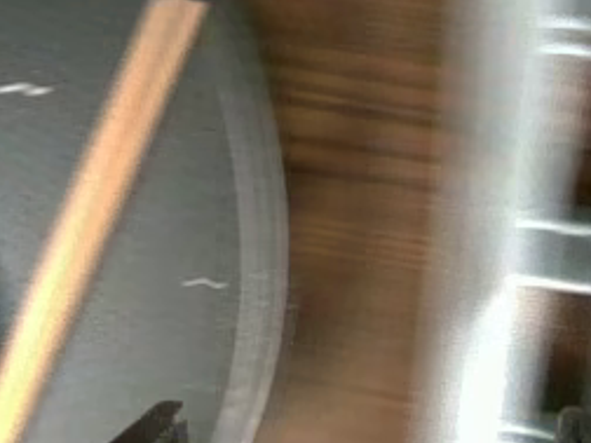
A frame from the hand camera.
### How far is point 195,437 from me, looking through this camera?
259 mm

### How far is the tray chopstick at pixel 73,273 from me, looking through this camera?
254 mm

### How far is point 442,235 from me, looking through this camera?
222 mm

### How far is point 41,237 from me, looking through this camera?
253 mm

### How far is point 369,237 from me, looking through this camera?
228 mm

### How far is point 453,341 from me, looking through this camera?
232 mm

